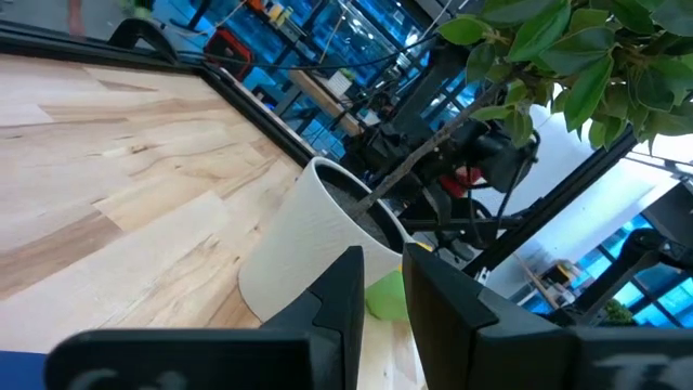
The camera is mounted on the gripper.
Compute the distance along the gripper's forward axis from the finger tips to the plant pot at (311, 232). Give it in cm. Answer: 16.6 cm
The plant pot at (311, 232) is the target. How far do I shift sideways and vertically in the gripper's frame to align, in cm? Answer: 4.3 cm to the left, then 7.0 cm down
